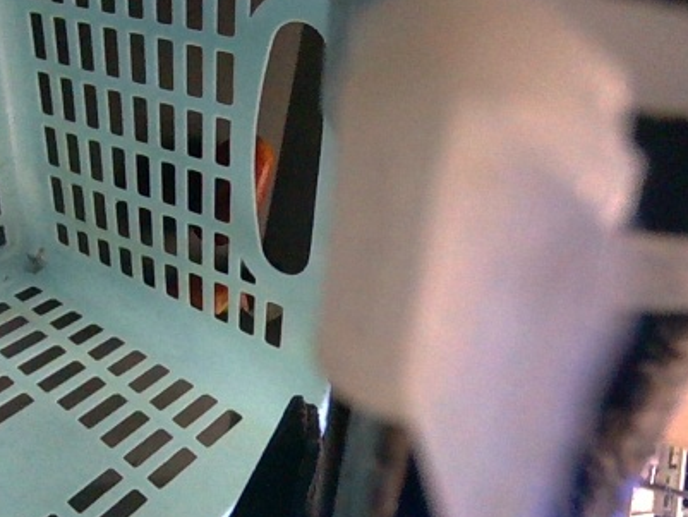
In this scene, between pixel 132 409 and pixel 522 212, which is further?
pixel 132 409

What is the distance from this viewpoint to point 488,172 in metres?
0.057

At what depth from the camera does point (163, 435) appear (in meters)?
0.298

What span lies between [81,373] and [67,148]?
0.363ft

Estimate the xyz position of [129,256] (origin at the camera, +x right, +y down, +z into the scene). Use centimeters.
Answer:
(-10.8, -0.1, 33.7)

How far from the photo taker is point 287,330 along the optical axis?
0.983 ft

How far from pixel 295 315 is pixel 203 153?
0.079m

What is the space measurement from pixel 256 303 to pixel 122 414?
80 millimetres

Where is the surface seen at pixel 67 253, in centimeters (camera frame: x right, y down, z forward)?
(-14.9, -0.3, 35.8)

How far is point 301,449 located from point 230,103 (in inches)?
8.14

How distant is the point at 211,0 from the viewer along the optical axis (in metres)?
0.257

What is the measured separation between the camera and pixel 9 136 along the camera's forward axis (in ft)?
1.090

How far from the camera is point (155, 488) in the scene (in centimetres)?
27.5

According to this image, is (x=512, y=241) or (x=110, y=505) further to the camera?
(x=110, y=505)

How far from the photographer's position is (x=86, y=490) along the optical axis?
0.270m

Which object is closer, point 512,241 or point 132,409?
point 512,241

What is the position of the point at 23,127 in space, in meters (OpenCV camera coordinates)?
(-0.161, -0.066, 0.332)

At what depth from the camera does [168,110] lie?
0.289m

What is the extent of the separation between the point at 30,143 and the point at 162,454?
171 millimetres

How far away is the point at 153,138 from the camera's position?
30.0 centimetres

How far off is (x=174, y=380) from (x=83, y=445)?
53 millimetres
